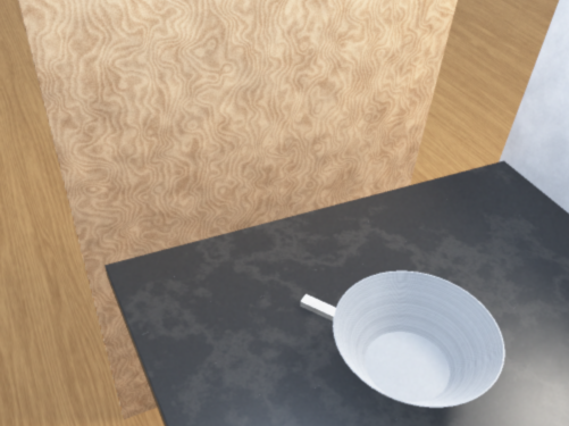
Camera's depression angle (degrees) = 39
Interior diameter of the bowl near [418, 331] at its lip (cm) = 22.8
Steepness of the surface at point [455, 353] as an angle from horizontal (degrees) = 53
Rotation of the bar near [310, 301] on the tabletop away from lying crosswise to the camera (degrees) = 30
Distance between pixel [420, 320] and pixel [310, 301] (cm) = 16.9
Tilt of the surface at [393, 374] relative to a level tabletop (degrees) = 0
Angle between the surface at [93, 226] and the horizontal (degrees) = 90
